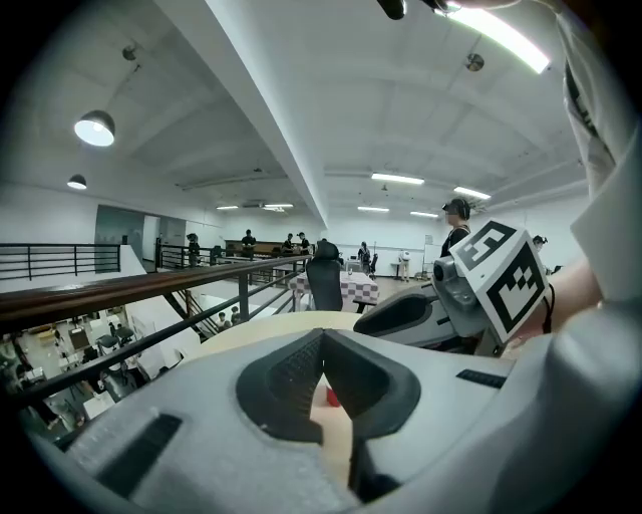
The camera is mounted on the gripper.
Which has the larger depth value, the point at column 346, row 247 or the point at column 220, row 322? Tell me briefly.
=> Farther: the point at column 346, row 247
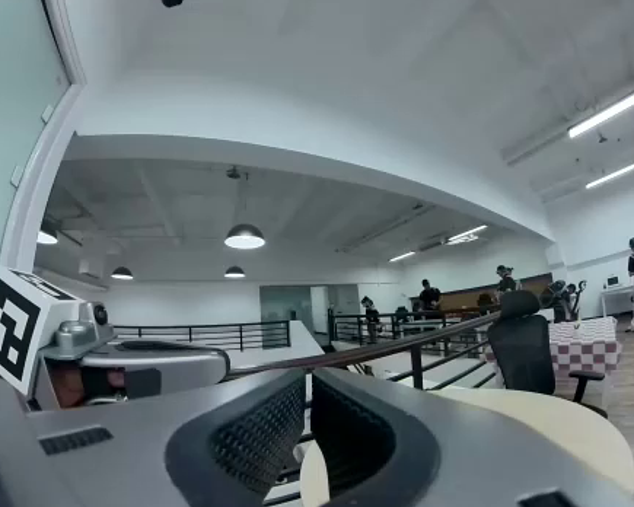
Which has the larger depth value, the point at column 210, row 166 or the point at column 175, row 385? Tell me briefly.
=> Farther: the point at column 210, row 166
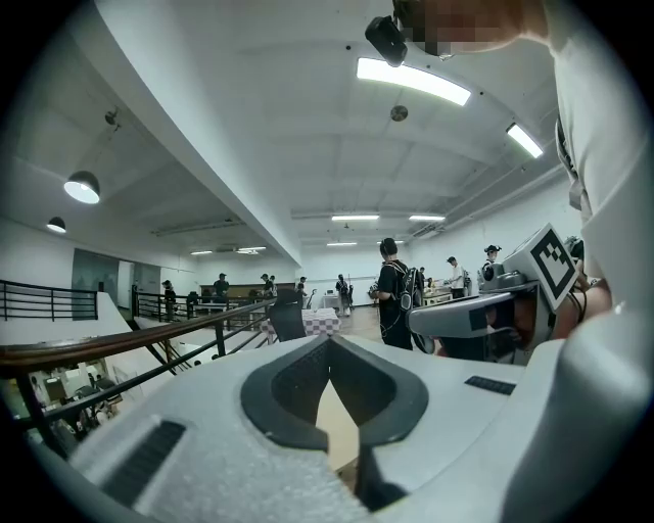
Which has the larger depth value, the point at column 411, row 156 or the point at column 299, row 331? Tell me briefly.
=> Farther: the point at column 411, row 156
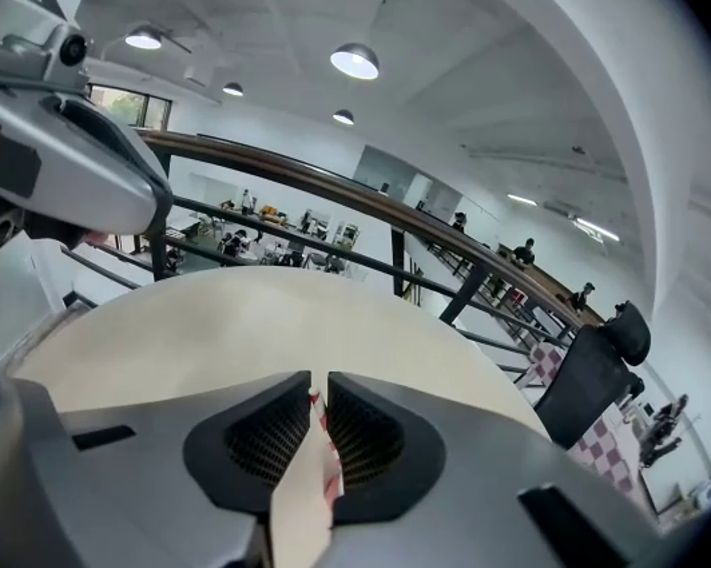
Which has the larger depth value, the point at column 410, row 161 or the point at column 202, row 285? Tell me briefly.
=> Farther: the point at column 410, row 161
